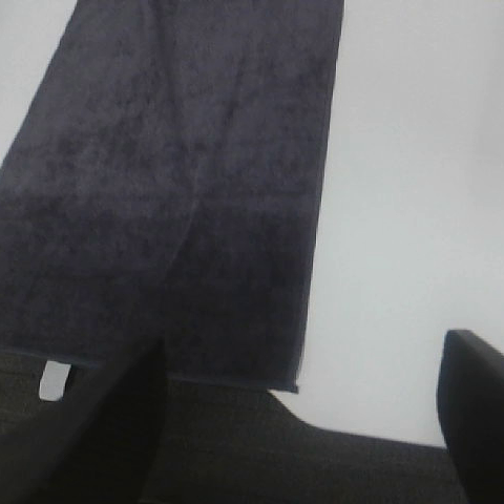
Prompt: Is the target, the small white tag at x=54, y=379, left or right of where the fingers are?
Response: Left.

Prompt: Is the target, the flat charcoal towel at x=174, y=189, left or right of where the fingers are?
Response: Left.

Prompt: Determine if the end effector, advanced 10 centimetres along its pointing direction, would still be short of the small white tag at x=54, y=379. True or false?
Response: True.

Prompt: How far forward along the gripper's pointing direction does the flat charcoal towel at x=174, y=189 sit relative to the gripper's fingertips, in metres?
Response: Approx. 0.340 metres.

